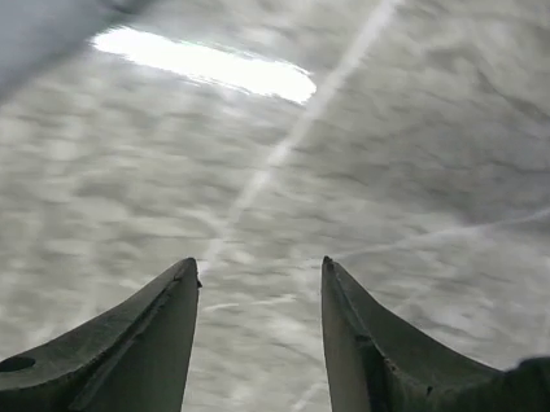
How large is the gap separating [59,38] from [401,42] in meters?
0.12

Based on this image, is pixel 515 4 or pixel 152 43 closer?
pixel 515 4

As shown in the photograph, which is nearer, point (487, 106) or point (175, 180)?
point (487, 106)

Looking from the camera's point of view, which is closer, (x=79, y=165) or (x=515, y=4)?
(x=515, y=4)

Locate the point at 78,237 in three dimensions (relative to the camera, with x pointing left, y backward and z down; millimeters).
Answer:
(92, -237, 15)

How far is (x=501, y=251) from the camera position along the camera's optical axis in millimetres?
177

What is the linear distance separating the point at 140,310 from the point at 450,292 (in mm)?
129

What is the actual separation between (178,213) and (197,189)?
0.052 feet

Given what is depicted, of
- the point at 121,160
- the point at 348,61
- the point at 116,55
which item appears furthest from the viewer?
the point at 121,160

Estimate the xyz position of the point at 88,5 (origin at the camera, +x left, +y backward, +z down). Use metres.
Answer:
(0.065, -0.179, -0.070)

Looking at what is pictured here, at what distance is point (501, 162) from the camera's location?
163 millimetres

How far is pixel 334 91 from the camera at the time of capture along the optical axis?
0.550ft

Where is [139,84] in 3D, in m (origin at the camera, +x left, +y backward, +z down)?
(0.050, -0.188, -0.045)

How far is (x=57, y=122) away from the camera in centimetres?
20.8

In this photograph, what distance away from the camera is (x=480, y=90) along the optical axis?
15.4 cm

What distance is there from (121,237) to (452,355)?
178 mm

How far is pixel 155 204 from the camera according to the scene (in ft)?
0.70

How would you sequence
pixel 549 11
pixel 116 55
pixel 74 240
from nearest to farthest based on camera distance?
pixel 549 11 → pixel 116 55 → pixel 74 240

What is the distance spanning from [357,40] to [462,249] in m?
0.08

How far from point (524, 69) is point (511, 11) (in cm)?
1.7

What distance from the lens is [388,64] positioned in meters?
0.16

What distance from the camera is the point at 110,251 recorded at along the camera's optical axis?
23.5 cm

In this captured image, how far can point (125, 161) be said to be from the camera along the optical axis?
20.7 cm
